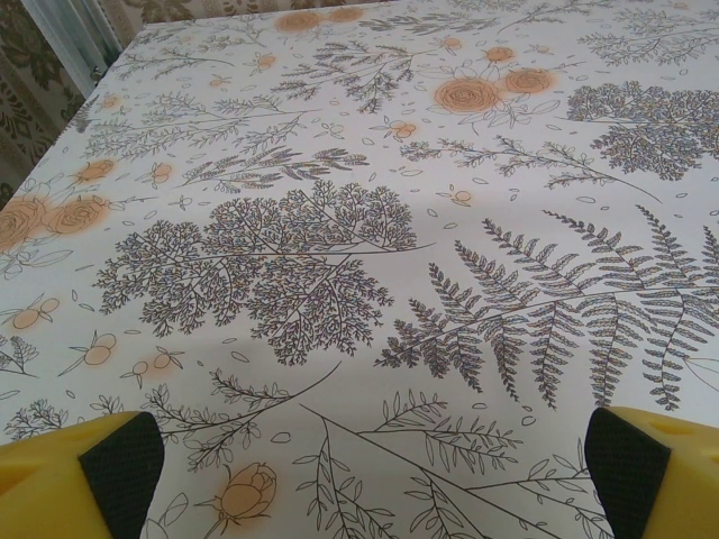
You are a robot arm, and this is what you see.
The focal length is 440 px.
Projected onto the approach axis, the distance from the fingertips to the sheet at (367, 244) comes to 125 millimetres.
